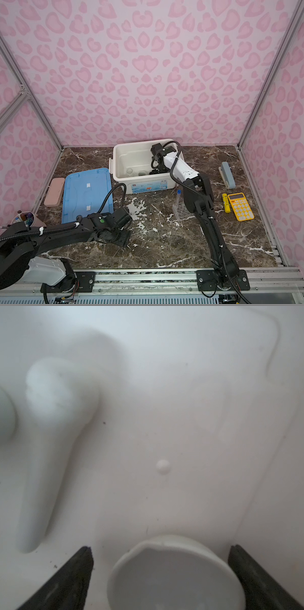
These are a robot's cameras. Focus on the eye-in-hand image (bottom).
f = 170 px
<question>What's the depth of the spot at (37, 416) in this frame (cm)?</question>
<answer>7.1 centimetres</answer>
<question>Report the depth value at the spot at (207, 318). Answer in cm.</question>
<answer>6.4 centimetres</answer>
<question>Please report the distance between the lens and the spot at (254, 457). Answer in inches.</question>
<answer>3.1 inches</answer>
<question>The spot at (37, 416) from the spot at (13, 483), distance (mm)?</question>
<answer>46 millimetres</answer>
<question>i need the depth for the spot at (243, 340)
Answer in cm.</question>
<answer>6.6 centimetres</answer>
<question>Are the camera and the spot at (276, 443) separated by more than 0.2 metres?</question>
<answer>No</answer>
